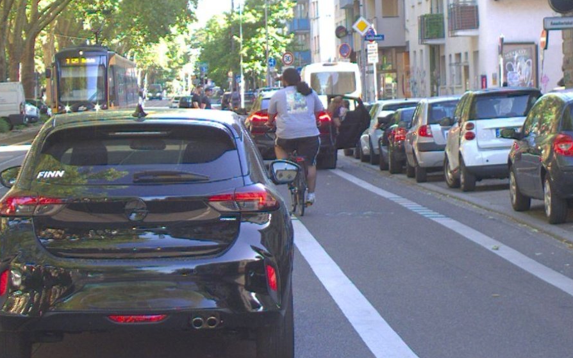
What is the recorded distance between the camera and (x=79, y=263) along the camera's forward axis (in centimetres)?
1151

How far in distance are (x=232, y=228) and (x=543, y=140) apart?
15.8 metres

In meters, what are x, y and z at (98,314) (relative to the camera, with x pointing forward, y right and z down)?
(10.99, -0.94, 0.67)

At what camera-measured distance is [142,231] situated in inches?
447

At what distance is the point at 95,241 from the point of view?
11365 millimetres

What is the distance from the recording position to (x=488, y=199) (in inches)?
1232

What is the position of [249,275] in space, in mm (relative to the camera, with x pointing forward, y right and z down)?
(11359, -193, 495)

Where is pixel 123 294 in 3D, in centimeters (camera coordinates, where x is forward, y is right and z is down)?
(1131, -84, 59)

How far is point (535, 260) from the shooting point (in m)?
20.8

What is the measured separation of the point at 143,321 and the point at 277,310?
0.71 metres

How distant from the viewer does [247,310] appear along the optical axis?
11463mm

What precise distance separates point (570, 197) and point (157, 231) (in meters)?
13.8

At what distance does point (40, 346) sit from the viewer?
1185 centimetres

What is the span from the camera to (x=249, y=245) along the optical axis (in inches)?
453

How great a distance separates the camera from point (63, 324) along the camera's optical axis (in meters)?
11.4
